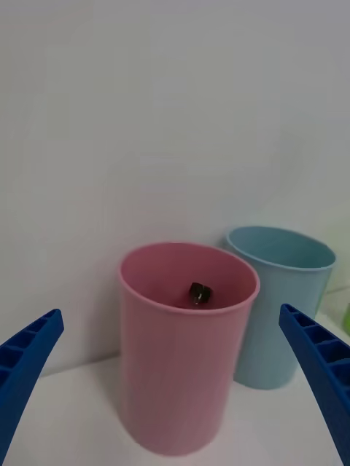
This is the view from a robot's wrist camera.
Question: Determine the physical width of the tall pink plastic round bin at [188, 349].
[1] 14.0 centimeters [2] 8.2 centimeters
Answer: 1

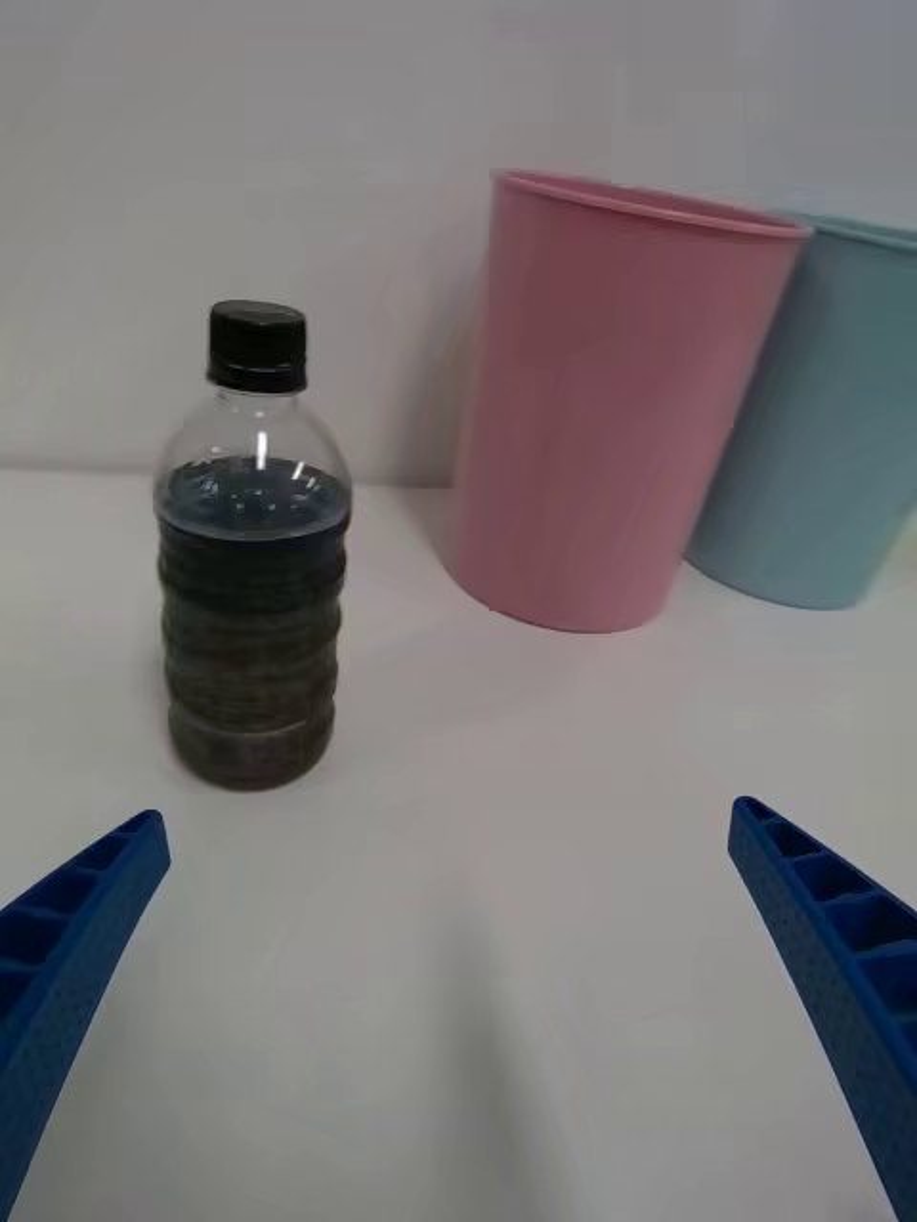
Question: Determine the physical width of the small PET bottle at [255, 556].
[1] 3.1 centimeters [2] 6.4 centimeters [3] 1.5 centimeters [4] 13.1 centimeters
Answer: 2

